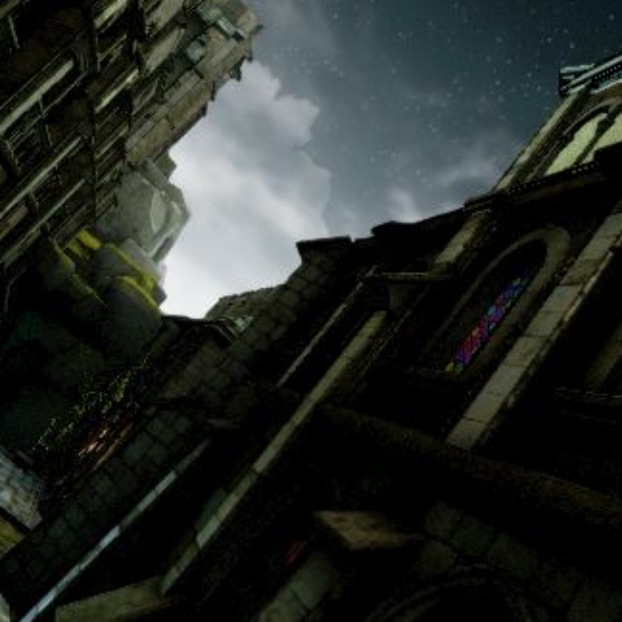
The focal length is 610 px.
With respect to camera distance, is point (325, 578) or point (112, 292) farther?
point (112, 292)

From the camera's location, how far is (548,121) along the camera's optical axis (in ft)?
41.4

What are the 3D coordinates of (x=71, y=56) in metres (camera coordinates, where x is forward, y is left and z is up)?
(13.05, 5.39, 5.72)

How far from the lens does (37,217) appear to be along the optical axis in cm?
2362

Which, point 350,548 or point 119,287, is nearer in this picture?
point 350,548

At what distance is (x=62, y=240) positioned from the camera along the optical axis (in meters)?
35.0

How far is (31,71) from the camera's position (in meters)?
12.6

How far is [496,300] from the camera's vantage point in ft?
23.2

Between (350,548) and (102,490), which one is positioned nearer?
(350,548)

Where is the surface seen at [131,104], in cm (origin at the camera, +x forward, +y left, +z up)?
(2212, 680, 779)

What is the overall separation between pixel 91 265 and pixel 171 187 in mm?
19878

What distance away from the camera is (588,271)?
537 centimetres

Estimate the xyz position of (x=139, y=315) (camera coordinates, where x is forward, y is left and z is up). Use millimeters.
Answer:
(35924, 10387, -180)

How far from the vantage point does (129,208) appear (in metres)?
43.9

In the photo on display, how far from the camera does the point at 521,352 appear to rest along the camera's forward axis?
5.27 m

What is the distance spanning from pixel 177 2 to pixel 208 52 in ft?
48.2

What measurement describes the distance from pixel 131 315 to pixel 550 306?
109 feet

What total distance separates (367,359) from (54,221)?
26.2 metres

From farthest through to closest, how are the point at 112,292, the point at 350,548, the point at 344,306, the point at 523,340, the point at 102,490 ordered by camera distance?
the point at 112,292 > the point at 102,490 > the point at 344,306 > the point at 523,340 > the point at 350,548

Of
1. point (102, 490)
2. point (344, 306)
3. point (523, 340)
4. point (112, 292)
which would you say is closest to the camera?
point (523, 340)

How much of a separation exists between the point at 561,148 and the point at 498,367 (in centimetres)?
782

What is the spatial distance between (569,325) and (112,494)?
29.0ft

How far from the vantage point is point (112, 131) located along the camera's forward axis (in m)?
24.6
